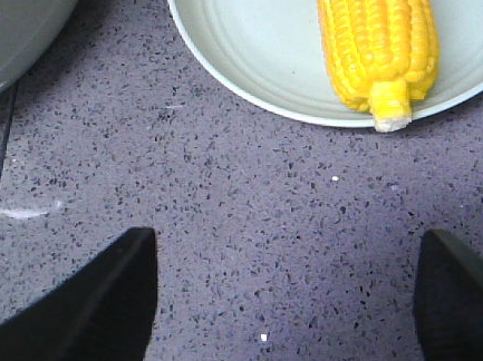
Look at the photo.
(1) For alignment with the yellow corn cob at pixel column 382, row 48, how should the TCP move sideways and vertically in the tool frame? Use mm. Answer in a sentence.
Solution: Move the gripper 37 millimetres right and 23 millimetres up.
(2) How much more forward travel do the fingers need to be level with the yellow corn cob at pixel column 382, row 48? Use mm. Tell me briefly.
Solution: 116 millimetres or so.
